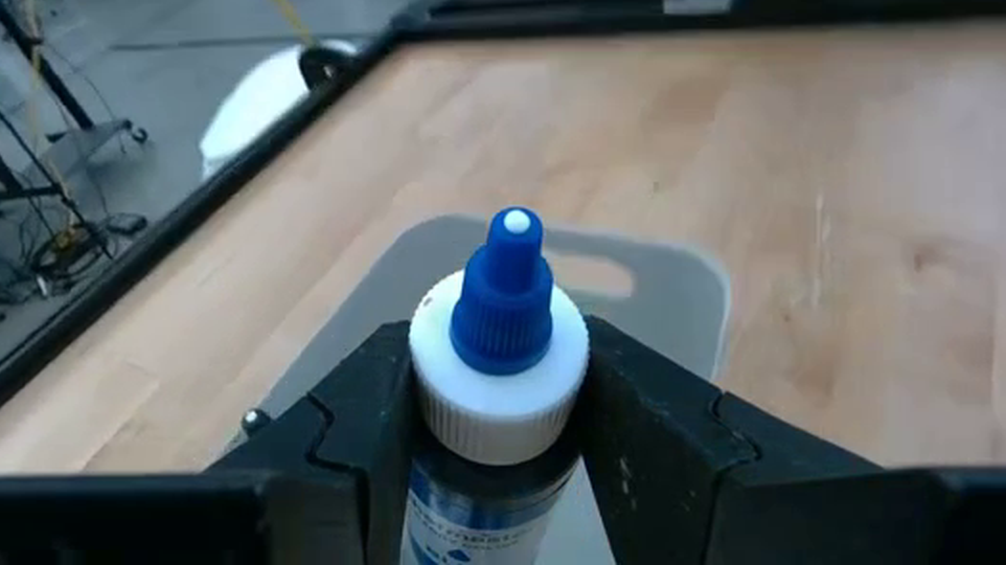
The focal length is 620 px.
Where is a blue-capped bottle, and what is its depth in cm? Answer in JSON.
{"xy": [503, 345], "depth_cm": 8.4}
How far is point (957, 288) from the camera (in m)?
0.259
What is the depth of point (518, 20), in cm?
58.2
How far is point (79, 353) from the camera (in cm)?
43.2
